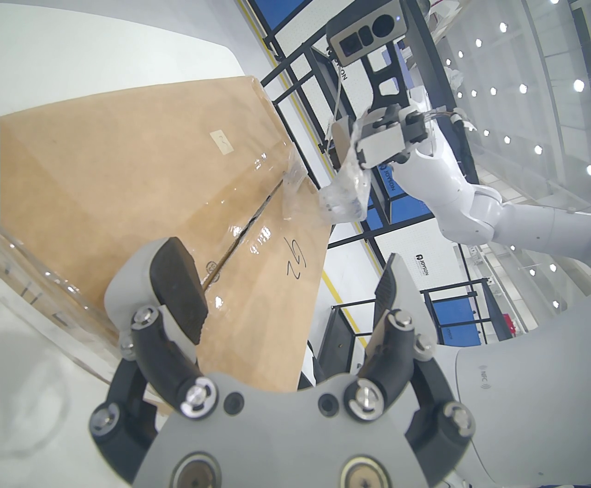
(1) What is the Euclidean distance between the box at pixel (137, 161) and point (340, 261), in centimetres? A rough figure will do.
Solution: 240 cm
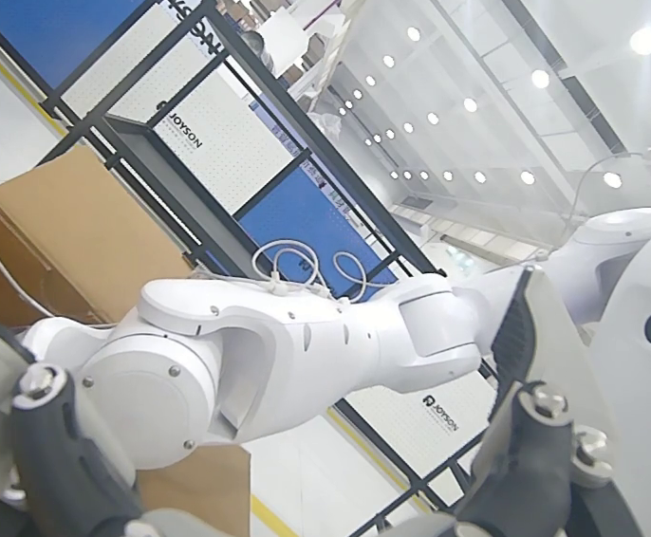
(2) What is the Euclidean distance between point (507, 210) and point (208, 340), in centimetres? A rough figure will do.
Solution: 738 cm
